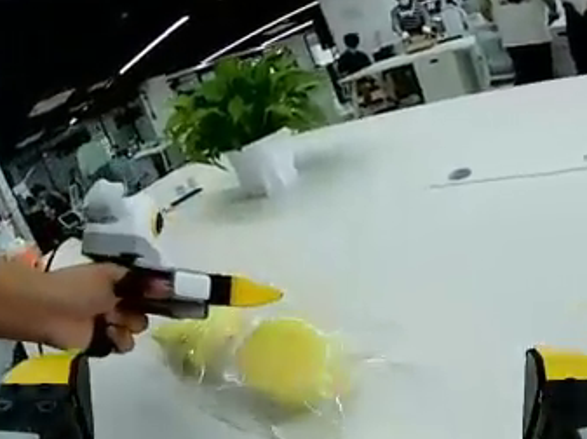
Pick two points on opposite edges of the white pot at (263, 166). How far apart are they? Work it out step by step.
Actual size ≈ 13.8 cm
Edge pixels: (239, 178), (294, 155)
Size in the image = sqrt((294 - 239)^2 + (178 - 155)^2) = 60 px
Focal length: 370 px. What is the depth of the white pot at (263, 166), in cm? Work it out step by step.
Depth = focal length * actual size / size in the image = 370 * 13.8 / 60 = 85.1 cm
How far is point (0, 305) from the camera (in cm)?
20.3
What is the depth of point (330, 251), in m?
0.503
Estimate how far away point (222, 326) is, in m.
0.389
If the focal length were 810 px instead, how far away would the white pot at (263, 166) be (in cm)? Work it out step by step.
Depth = focal length * actual size / size in the image = 810 * 13.8 / 60 = 186.3 cm
